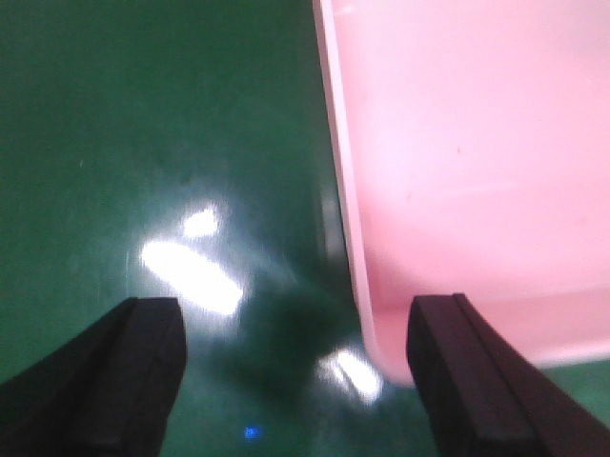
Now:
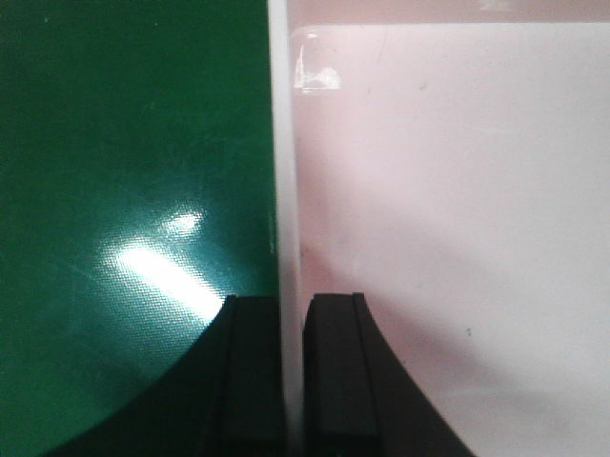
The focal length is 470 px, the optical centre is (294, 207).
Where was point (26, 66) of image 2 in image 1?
[129, 0]
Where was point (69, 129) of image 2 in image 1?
[165, 40]
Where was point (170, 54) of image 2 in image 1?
out of view
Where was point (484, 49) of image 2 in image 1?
out of view
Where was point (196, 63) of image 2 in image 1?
out of view
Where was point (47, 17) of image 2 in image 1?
out of view
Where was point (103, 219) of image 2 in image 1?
[196, 100]
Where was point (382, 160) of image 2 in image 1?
[392, 38]
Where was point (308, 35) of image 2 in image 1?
out of view
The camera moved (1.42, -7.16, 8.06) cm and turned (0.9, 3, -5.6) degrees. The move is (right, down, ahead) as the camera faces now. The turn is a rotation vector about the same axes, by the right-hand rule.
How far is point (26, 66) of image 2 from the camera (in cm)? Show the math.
Match in image 1: (129, 0)
Lens distortion: small
Without the rotation = (129, 0) rotated by (-0.9, -3, 5.6) degrees = (123, -12)
Parallax in x = 123 − 26 = 97 px
Pixels from centre = 123 − 294 = -171 px
Depth = (focal length × move right − pixels from centre × move ahead) ÷ parallax = (470 × 1.42 − (-171) × 8.06) ÷ 97 = (667.4 − (-1378.26)) ÷ 97 = 2045.66 ÷ 97 = 21.1 cm
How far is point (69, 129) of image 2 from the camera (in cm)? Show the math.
Match in image 1: (165, 40)
Lens distortion: small
Without the rotation = (165, 40) rotated by (-0.9, -3, 5.6) degrees = (156, 33)
Parallax in y = 33 − 129 = -96 px
Pixels from centre = 33 − 207 = -174 px
Depth = (focal length × move down − pixels from centre × move ahead) ÷ parallax = (470 × (-7.16) − (-174) × 8.06) ÷ (-96) = (-3365.2 − (-1402.44)) ÷ (-96) = -1962.76 ÷ (-96) = 20.4 cm
